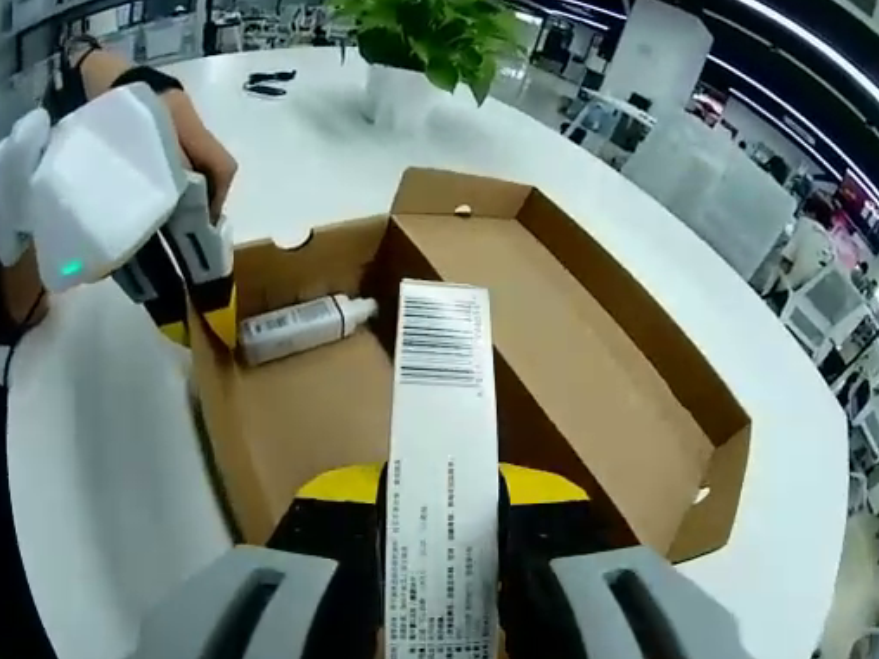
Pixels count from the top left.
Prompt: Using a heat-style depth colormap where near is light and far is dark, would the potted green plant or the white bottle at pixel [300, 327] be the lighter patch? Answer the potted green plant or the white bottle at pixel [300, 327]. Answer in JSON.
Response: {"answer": "the white bottle"}

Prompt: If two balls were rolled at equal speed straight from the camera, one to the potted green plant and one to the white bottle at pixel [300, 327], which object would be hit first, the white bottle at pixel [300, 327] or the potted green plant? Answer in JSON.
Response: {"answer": "the white bottle"}

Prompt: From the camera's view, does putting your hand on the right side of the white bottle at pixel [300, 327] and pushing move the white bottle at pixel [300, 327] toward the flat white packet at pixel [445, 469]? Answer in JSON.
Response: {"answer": "no"}

